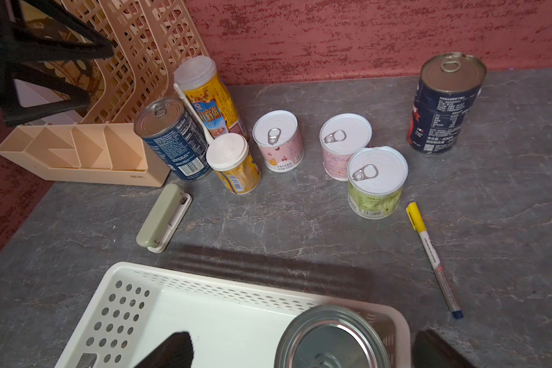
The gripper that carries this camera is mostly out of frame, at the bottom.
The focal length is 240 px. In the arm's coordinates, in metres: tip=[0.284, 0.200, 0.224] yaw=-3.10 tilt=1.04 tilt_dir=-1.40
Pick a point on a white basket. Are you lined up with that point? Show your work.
White basket: at (219, 282)
Going straight down, the gripper lands at: (329, 359)
Gap right in the image ≈ -0.117 m
Gap up in the image ≈ 0.068 m
Image right, in the arm's axes = (cos(yaw), sin(yaw)) = (cos(-3.10), sin(-3.10)) = (-0.999, -0.042)
Image up, in the arm's axes = (-sin(yaw), cos(yaw)) = (0.042, -0.999)
Move = gap right * image right + gap up * image up = -0.117 * (-0.999, -0.042) + 0.068 * (0.042, -0.999) = (0.120, -0.063) m
New position = tip + move = (0.284, 0.200) + (0.120, -0.063) = (0.404, 0.137) m
Distance to move = sqrt(0.120^2 + (-0.063)^2) = 0.136 m
Lined up (within 0.02 m)? 0.136 >= 0.02, so no
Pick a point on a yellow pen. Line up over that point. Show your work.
Yellow pen: at (433, 255)
Going straight down, the gripper lands at: (329, 359)
Gap right in the image ≈ 0.125 m
Gap up in the image ≈ 0.107 m
Image right, in the arm's axes = (cos(yaw), sin(yaw)) = (cos(-3.10), sin(-3.10)) = (-0.999, -0.042)
Image up, in the arm's axes = (-sin(yaw), cos(yaw)) = (0.042, -0.999)
Move = gap right * image right + gap up * image up = 0.125 * (-0.999, -0.042) + 0.107 * (0.042, -0.999) = (-0.120, -0.112) m
New position = tip + move = (0.284, 0.200) + (-0.120, -0.112) = (0.164, 0.088) m
Distance to move = sqrt((-0.120)^2 + (-0.112)^2) = 0.164 m
Lined up before the move (within 0.02 m)? 0.164 >= 0.02, so no
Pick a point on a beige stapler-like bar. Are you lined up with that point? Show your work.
Beige stapler-like bar: at (162, 218)
Going straight down, the gripper lands at: (329, 359)
Gap right in the image ≈ -0.258 m
Gap up in the image ≈ 0.182 m
Image right, in the arm's axes = (cos(yaw), sin(yaw)) = (cos(-3.10), sin(-3.10)) = (-0.999, -0.042)
Image up, in the arm's axes = (-sin(yaw), cos(yaw)) = (0.042, -0.999)
Move = gap right * image right + gap up * image up = -0.258 * (-0.999, -0.042) + 0.182 * (0.042, -0.999) = (0.265, -0.171) m
New position = tip + move = (0.284, 0.200) + (0.265, -0.171) = (0.549, 0.029) m
Distance to move = sqrt(0.265^2 + (-0.171)^2) = 0.315 m
Lined up (within 0.02 m)? 0.315 >= 0.02, so no
